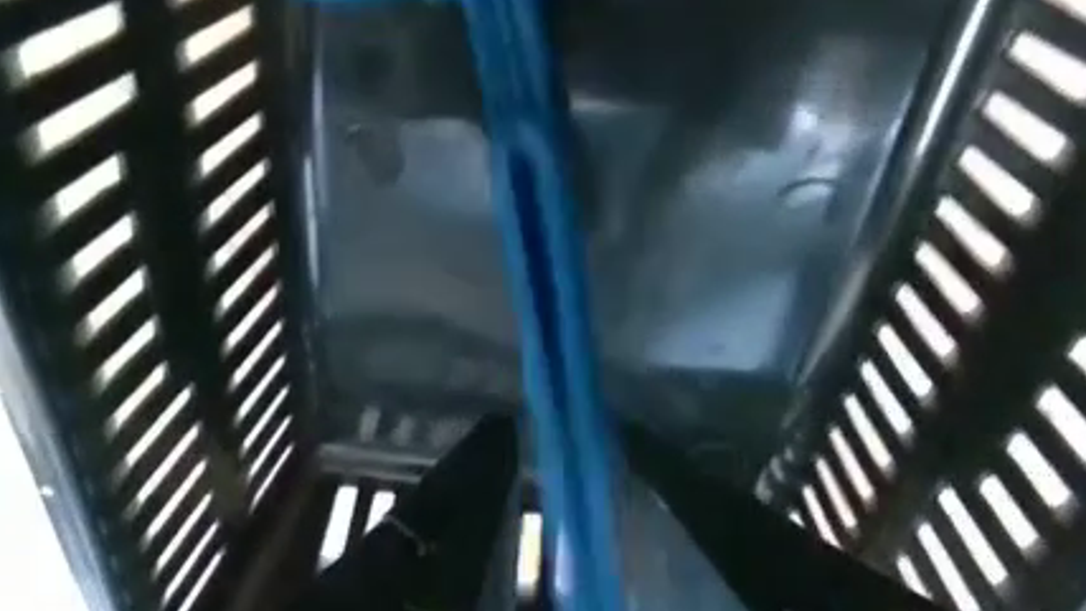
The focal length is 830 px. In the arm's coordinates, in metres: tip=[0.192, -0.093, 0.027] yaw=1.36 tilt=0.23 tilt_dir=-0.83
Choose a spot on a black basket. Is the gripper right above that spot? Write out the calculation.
Black basket: pixel (128, 247)
Spot straight below the gripper: (565, 443)
Gap right in the image ≈ -0.047 m
Gap up in the image ≈ 0.035 m
Image right, in the arm's axes = (cos(yaw), sin(yaw)) = (cos(1.36), sin(1.36)) = (0.209, 0.978)
Image up, in the arm's axes = (-sin(yaw), cos(yaw)) = (-0.978, 0.209)
Move = gap right × image right + gap up × image up = -0.047 × (0.209, 0.978) + 0.035 × (-0.978, 0.209) = (-0.044, -0.039) m
Goal = tip + move = (0.192, -0.093) + (-0.044, -0.039) = (0.148, -0.132) m
Length of the move = √((-0.044)² + (-0.039)²) = 0.059 m
Lined up (within 0.02 m)? 0.059 ≥ 0.02, so no
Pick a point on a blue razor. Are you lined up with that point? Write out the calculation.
Blue razor: pixel (521, 247)
Spot straight below the gripper: (565, 443)
Gap right in the image ≈ -0.007 m
Gap up in the image ≈ 0.027 m
Image right, in the arm's axes = (cos(yaw), sin(yaw)) = (cos(1.36), sin(1.36)) = (0.209, 0.978)
Image up, in the arm's axes = (-sin(yaw), cos(yaw)) = (-0.978, 0.209)
Move = gap right × image right + gap up × image up = -0.007 × (0.209, 0.978) + 0.027 × (-0.978, 0.209) = (-0.028, -0.001) m
Goal = tip + move = (0.192, -0.093) + (-0.028, -0.001) = (0.164, -0.094) m
Length of the move = √((-0.028)² + (-0.001)²) = 0.028 m
Lined up (within 0.02 m)? 0.028 ≥ 0.02, so no
